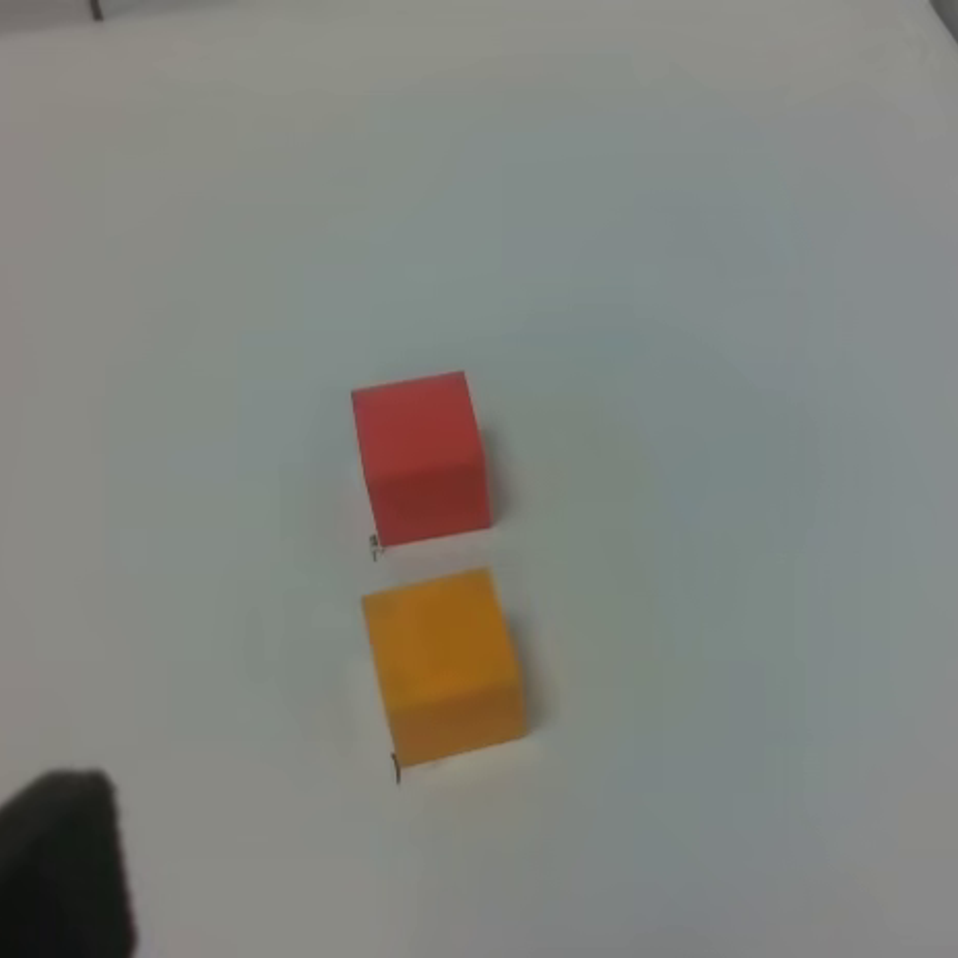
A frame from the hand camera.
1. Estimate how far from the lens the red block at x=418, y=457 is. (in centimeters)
About 41.6 centimeters.
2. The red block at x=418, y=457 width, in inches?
About 1.6 inches.
